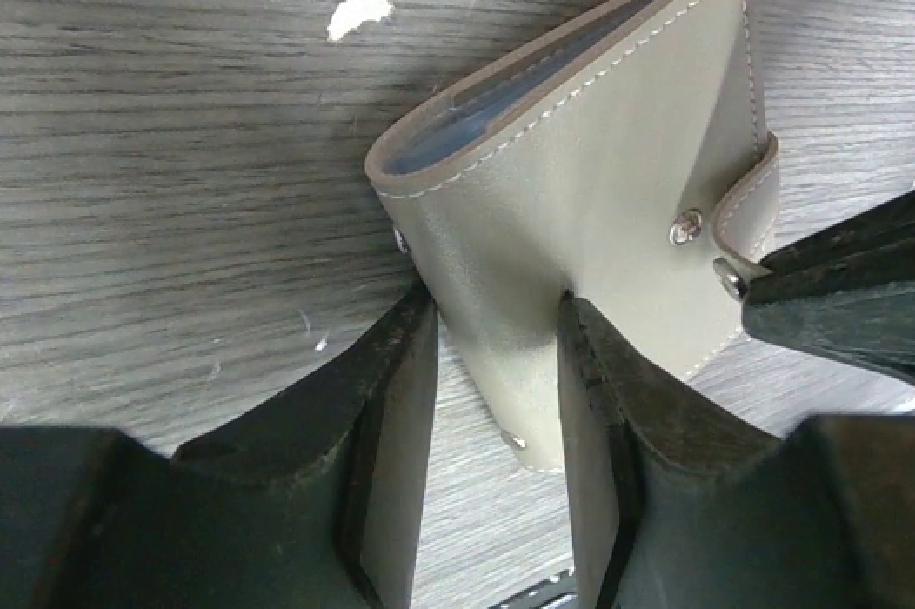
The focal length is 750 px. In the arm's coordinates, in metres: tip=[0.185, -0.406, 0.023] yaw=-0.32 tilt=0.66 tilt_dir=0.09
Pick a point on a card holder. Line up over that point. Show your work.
Card holder: pixel (602, 160)
Where the gripper would land: (491, 307)
Error right in the picture ~ 0.017 m
Error up in the picture ~ 0.033 m
Picture right, in the arm's axes = (cos(yaw), sin(yaw)) = (cos(-0.32), sin(-0.32)) = (0.949, -0.315)
Picture up, in the arm's axes = (-sin(yaw), cos(yaw)) = (0.315, 0.949)
Move = error right * picture right + error up * picture up = 0.017 * (0.949, -0.315) + 0.033 * (0.315, 0.949) = (0.027, 0.026) m
New position = tip + move = (0.185, -0.406) + (0.027, 0.026) = (0.212, -0.380) m
Length of the move = sqrt(0.027**2 + 0.026**2) = 0.037 m
Lined up already (within 0.02 m)? 0.037 >= 0.02, so no
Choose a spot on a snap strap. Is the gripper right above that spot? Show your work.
Snap strap: pixel (757, 187)
Where the gripper would land: (491, 307)
Error right in the picture ~ 0.060 m
Error up in the picture ~ 0.013 m
Picture right, in the arm's axes = (cos(yaw), sin(yaw)) = (cos(-0.32), sin(-0.32)) = (0.949, -0.315)
Picture up, in the arm's axes = (-sin(yaw), cos(yaw)) = (0.315, 0.949)
Move = error right * picture right + error up * picture up = 0.060 * (0.949, -0.315) + 0.013 * (0.315, 0.949) = (0.061, -0.007) m
New position = tip + move = (0.185, -0.406) + (0.061, -0.007) = (0.246, -0.413) m
Length of the move = sqrt(0.061**2 + (-0.007)**2) = 0.061 m
Lined up (within 0.02 m)? 0.061 >= 0.02, so no
